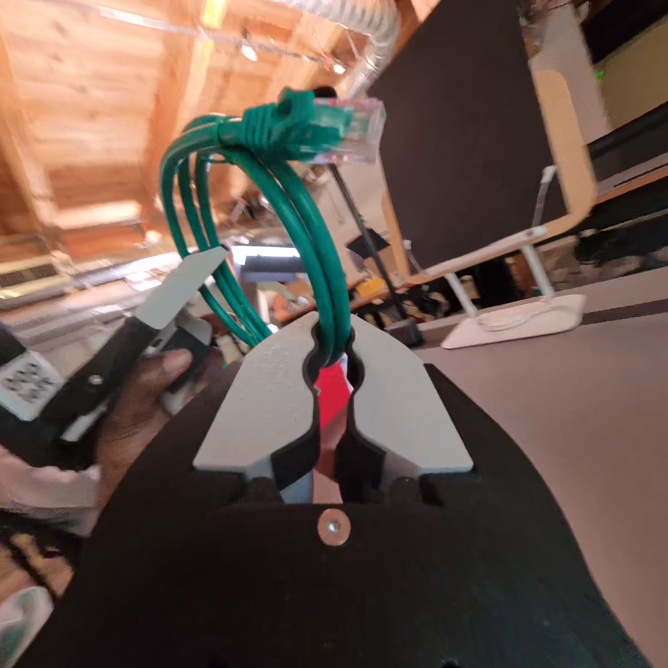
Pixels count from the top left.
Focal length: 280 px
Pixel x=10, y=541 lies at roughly 1.04 m from the camera.
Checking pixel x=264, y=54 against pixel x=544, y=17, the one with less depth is pixel x=264, y=54.
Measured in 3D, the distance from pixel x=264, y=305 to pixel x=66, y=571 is 2.45 m.
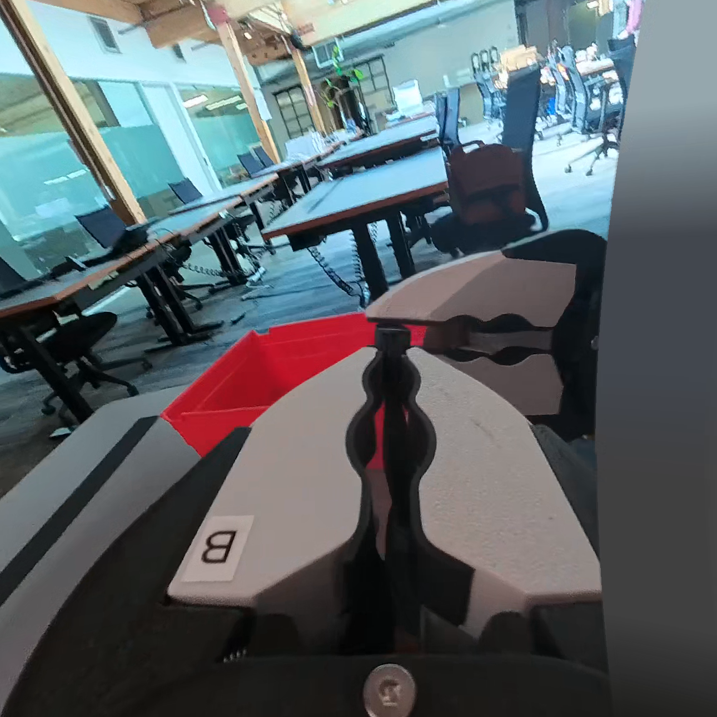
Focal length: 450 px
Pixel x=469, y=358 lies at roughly 0.16 m from the camera.
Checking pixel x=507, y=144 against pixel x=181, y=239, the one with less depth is pixel x=507, y=144.
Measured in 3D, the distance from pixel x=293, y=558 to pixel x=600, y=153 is 4.88 m.
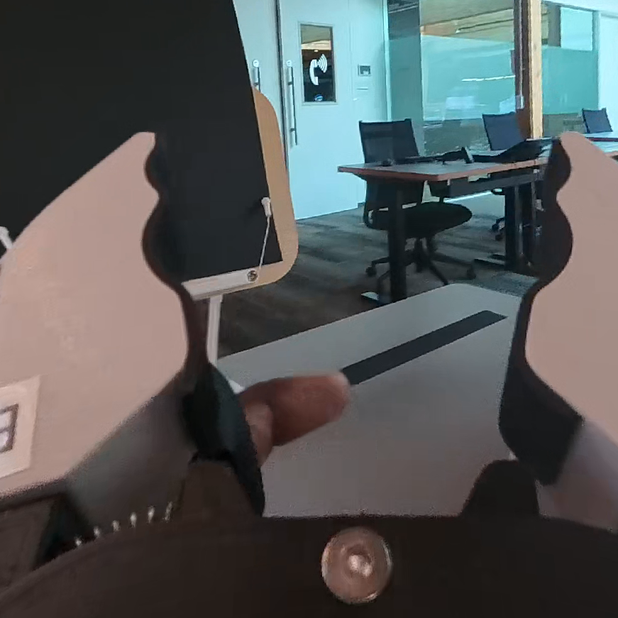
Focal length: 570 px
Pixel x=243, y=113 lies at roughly 0.64 m from the camera.
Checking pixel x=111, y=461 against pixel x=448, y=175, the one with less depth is pixel x=111, y=461.
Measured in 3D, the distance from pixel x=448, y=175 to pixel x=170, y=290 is 2.60 m.
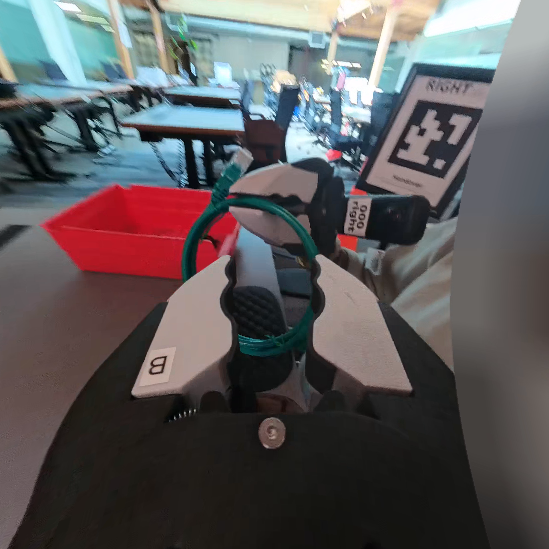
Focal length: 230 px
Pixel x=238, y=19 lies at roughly 4.85 m from the camera.
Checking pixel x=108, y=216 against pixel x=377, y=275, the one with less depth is pixel x=377, y=275.
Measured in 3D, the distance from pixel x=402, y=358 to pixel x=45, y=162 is 3.76 m.
